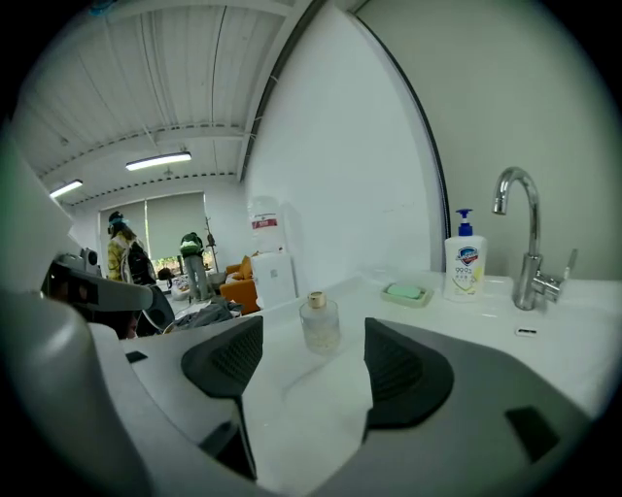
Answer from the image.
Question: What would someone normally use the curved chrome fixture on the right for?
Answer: Running water for washing.

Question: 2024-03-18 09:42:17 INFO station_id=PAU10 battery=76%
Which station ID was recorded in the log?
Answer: The recorded station ID was PAU10.

Question: What distance separates the bottle at (319, 323) from the camera (inches)? Format: JSON
Answer: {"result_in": 8.9}

Question: Tell me how far it is between the bottle at (319, 323) and point (233, 261). Measure in inches. Format: JSON
Answer: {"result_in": 162.1}

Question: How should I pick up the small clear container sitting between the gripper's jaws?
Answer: Grip its sides gently and keep it upright.

Question: what is distance of point (365, 225) to the camera
Measure in inches. Format: JSON
Answer: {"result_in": 21.6}

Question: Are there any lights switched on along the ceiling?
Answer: Yes, there are.

